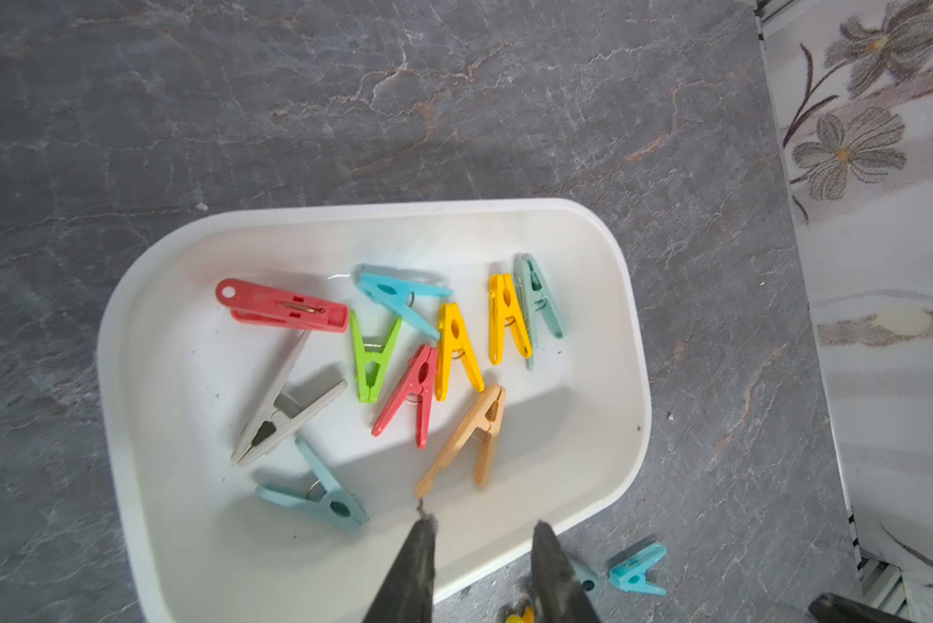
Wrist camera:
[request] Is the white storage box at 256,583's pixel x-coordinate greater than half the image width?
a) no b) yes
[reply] a
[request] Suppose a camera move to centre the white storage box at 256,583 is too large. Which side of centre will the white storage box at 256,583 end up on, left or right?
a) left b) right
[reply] b
